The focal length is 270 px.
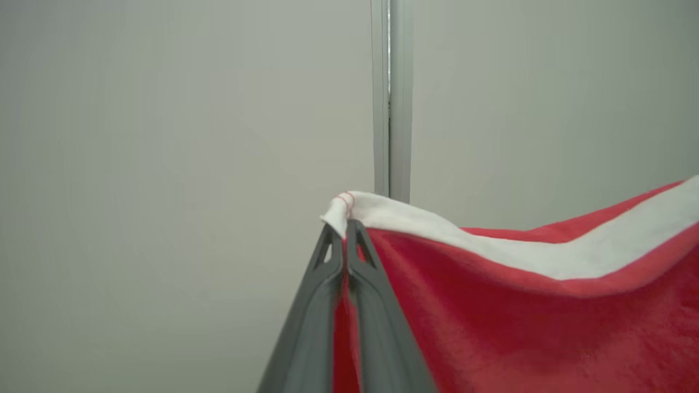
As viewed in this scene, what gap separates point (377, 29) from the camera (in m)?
0.44

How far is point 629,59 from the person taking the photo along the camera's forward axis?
21.43 inches

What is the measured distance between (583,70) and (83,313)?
41.18 inches

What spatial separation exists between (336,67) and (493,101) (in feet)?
1.09

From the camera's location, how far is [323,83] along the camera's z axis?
1.432ft

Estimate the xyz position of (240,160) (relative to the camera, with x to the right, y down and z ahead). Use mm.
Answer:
(-174, -76, 426)

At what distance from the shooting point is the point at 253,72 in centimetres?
40.1

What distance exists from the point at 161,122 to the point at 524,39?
2.245 ft

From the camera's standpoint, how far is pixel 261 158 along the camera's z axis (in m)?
0.43

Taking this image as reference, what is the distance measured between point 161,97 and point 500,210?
2.244ft

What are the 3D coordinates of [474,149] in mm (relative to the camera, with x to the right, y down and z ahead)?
(260, -123, 553)

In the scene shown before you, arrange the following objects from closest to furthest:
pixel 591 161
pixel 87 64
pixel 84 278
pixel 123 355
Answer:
pixel 87 64
pixel 84 278
pixel 123 355
pixel 591 161

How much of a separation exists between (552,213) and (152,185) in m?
0.85

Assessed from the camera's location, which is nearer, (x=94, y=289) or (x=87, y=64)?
(x=87, y=64)

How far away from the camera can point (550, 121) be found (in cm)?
57.8

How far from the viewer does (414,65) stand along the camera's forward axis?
47.4cm

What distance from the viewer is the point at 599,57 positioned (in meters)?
0.54

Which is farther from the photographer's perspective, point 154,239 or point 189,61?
point 154,239

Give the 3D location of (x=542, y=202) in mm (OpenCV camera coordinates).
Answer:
(472, -14, 643)

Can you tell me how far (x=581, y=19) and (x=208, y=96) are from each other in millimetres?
727

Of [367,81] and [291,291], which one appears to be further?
[291,291]

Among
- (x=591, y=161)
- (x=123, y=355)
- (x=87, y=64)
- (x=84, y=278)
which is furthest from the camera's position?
(x=591, y=161)

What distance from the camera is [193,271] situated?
17.54 inches
